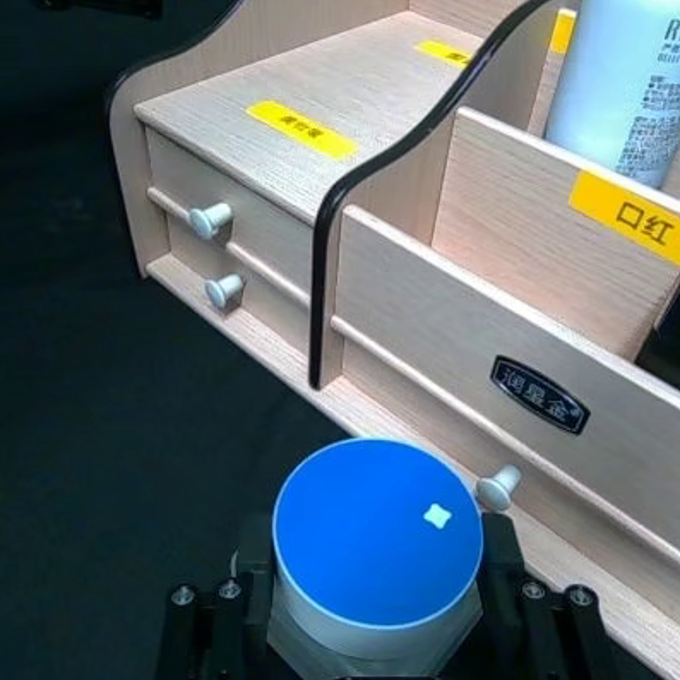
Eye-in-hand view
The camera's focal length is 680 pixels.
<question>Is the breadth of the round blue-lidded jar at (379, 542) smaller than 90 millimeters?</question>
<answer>yes</answer>
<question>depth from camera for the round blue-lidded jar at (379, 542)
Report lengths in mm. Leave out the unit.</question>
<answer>134</answer>
